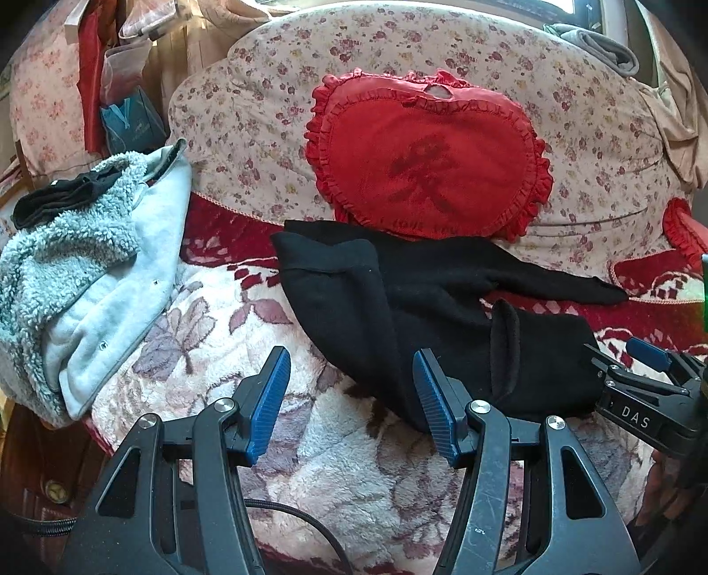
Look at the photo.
Q: depth check: the spot at pixel (259,309) vs the spot at pixel (273,65), which is farther
A: the spot at pixel (273,65)
Q: Checking: how far is the spot at pixel (306,252) from my camera right now?
A: ~30.4 cm
Q: Does the camera see the spot at pixel (335,160) from a shorter distance than the spot at pixel (301,137)?
A: yes
Q: Is the spot at pixel (526,409) further away from the camera than the spot at pixel (240,417)?
A: yes
Q: So how far is the spot at pixel (240,417) from the spot at pixel (306,252)?
A: ~24.5 cm
